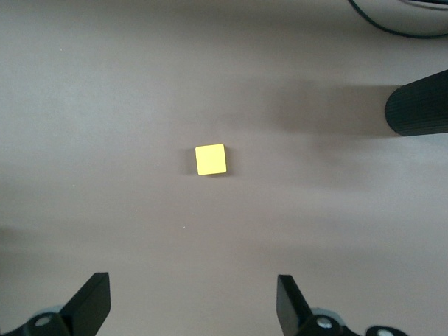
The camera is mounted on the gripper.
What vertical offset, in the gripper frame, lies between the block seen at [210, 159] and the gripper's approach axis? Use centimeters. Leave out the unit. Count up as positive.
5.3
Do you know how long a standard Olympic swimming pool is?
50 metres
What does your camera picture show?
It shows a small yellow block lying on a bare grey surface, with black gripper fingers at the bottom and a dark cylindrical object at the right.
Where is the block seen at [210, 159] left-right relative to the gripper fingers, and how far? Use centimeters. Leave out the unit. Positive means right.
0.6
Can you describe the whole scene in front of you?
A small yellow block sits near the middle of a plain grey surface, casting soft shadows to either side. A dark cylindrical object reaches in from the right edge, and a dark cable curves through the top right corner. The two black fingers of my gripper are visible along the bottom.
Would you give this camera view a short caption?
Yellow block on a grey surface
